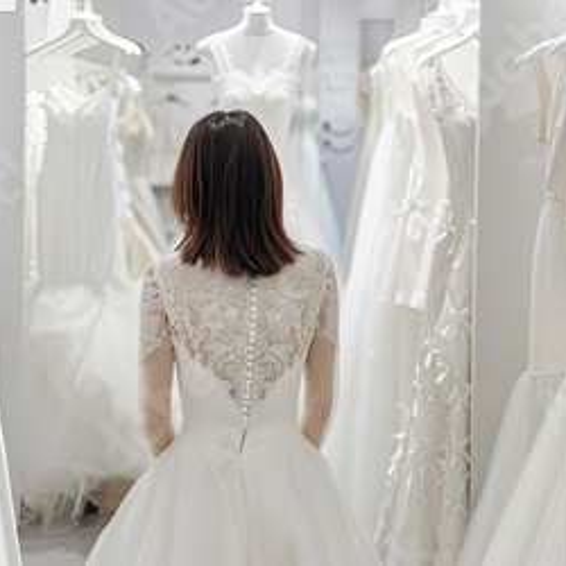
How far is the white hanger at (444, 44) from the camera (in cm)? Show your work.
Edge pixels: (415, 62), (479, 41)
True size ≈ 15.8 cm
Size in pixels = sqrt((479 - 415)^2 + (62 - 41)^2) = 67 px
Focal length ≈ 1670 px
Distance from the camera = focal length * true size / size in pixels = 1670 * 15.8 / 67 = 393.8 cm
